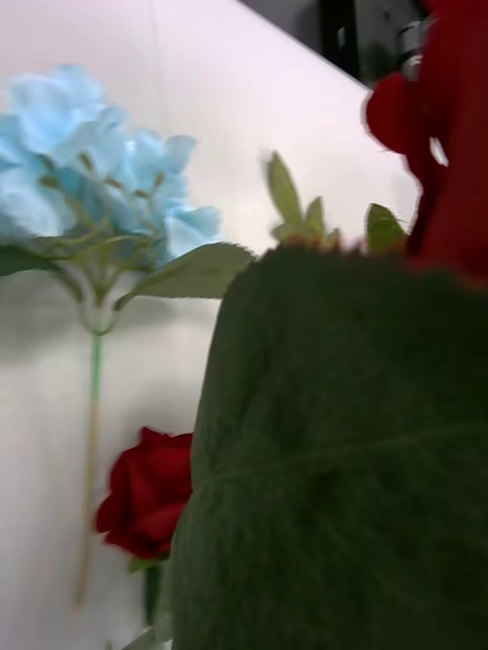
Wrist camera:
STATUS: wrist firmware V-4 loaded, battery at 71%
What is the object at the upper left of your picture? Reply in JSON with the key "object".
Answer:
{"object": "light blue flower"}
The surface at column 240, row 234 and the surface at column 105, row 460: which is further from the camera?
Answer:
surface at column 240, row 234
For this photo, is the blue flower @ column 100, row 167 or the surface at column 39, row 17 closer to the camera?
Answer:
blue flower @ column 100, row 167
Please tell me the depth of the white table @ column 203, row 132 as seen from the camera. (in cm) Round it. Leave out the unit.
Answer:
33
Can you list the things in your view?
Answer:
I can see a light blue flower on a stem, red flowers, green leaves, a white surface and something dark in the top right corner.
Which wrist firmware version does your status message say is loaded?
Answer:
V-4
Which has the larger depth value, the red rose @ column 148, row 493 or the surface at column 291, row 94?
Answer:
surface at column 291, row 94
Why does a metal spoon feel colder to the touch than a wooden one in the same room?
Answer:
Metal conducts heat away from the skin faster than wood does, so it feels colder even at the same temperature.
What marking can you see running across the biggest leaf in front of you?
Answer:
A faint, paler vein line runs across it.
